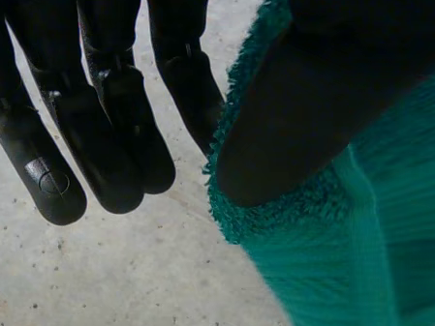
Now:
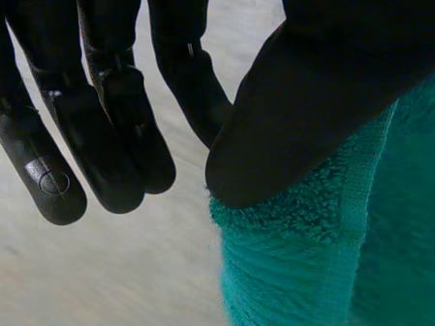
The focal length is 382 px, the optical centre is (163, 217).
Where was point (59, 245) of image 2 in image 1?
[81, 303]
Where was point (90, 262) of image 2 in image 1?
[111, 323]
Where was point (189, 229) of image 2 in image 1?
[215, 295]
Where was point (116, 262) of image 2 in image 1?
[138, 325]
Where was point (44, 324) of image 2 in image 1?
out of view
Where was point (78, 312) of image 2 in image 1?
out of view
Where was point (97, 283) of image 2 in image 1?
out of view
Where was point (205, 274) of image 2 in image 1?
out of view
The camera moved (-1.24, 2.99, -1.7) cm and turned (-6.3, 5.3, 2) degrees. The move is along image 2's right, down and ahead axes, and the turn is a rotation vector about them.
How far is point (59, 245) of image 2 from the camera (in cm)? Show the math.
In image 1: (81, 303)
Lens distortion: small
Without the rotation = (81, 303) rotated by (6.3, -5.3, -2) degrees = (47, 265)
Shift in y = 265 − 245 = 20 px
Pixels from centre = 265 − 217 = 48 px
Depth = (focal length × move down − pixels from centre × move ahead) / shift = (382 × 2.99 − 48 × (-1.7)) / 20 = (1142.18 − (-81.6)) / 20 = 1223.78 / 20 = 61.2 cm
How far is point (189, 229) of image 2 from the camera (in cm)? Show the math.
In image 1: (215, 295)
Lens distortion: small
Without the rotation = (215, 295) rotated by (6.3, -5.3, -2) degrees = (181, 250)
Shift in y = 250 − 229 = 21 px
Pixels from centre = 250 − 217 = 33 px
Depth = (focal length × move down − pixels from centre × move ahead) / shift = (382 × 2.99 − 33 × (-1.7)) / 21 = (1142.18 − (-56.1)) / 21 = 1198.28 / 21 = 57.1 cm
